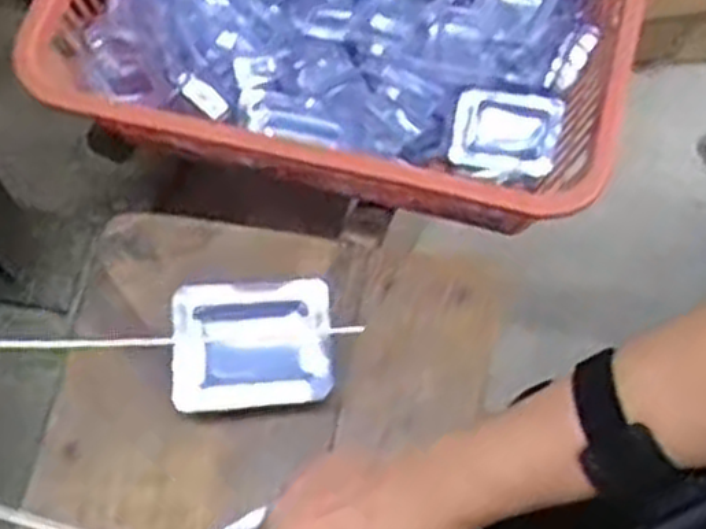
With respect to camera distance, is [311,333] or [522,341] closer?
[311,333]

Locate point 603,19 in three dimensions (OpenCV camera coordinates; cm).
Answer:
(24.1, -23.5, 98.1)

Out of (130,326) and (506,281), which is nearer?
(130,326)

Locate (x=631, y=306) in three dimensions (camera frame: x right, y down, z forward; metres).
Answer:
(0.334, 0.050, 1.230)

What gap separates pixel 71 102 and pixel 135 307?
27.3 centimetres

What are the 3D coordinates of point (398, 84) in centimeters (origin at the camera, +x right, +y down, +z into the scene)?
(4.1, -16.5, 94.9)

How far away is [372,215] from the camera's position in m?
0.994

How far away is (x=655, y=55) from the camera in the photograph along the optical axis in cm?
135.3

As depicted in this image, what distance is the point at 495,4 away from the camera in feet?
3.222

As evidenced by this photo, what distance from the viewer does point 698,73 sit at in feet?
4.443

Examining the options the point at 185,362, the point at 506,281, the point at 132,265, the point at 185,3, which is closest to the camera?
the point at 185,362

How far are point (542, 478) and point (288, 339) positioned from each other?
0.627ft

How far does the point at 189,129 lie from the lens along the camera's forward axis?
2.798 feet

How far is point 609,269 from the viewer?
121.9 centimetres

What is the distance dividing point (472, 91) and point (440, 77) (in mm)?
31

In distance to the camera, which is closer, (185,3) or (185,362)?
(185,362)

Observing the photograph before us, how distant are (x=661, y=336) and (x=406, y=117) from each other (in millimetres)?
555

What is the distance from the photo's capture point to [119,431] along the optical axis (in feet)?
2.031

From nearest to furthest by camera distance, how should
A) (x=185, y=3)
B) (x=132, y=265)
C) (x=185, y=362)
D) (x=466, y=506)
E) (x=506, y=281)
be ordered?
(x=466, y=506), (x=185, y=362), (x=132, y=265), (x=185, y=3), (x=506, y=281)

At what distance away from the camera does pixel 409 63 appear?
0.948m

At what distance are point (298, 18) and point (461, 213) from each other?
9.54 inches

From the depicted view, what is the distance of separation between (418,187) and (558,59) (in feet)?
0.808

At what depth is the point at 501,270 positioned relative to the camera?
3.991 ft
